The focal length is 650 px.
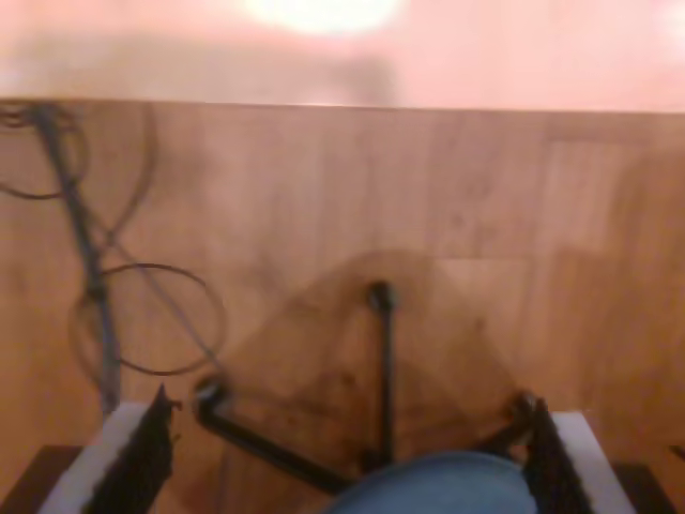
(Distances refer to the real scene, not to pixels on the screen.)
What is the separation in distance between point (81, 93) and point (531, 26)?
0.206m

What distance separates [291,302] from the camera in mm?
678

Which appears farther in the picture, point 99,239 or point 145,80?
point 99,239

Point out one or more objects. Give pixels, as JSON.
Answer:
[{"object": "wooden floor", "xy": [482, 214]}]

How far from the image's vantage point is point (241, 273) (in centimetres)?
65.8

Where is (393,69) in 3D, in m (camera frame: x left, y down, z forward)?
(-0.020, -0.088, 0.309)

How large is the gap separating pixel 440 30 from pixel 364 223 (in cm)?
35.7

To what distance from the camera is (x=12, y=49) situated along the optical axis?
284 millimetres

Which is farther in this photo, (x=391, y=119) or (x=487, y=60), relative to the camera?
(x=391, y=119)

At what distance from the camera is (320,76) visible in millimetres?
307

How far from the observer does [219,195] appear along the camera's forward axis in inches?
24.66

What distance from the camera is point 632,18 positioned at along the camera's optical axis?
30.0 centimetres

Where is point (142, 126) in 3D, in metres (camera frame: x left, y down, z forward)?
(0.188, -0.116, 0.596)

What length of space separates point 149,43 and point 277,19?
58 millimetres

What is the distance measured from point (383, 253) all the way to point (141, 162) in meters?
0.248

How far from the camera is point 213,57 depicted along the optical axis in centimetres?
29.7

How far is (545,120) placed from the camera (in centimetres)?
62.1

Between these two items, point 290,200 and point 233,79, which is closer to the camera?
point 233,79
